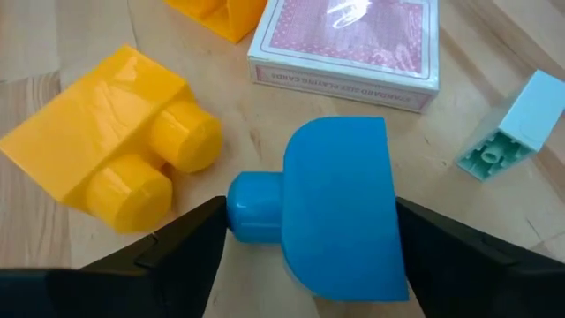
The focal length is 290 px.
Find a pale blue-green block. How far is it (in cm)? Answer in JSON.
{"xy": [521, 124], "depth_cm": 10.7}
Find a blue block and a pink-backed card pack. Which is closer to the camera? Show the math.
Blue block: pixel (340, 208), depth ≈ 9.2 cm
Pink-backed card pack: pixel (349, 44), depth ≈ 14.2 cm
Compare the depths: 9.2 < 14.2
Closer to the camera: blue block
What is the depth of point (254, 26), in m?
0.171
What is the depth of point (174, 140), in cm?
11.1
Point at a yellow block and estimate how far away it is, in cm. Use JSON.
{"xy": [115, 159], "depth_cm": 10.5}
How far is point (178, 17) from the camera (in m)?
0.177
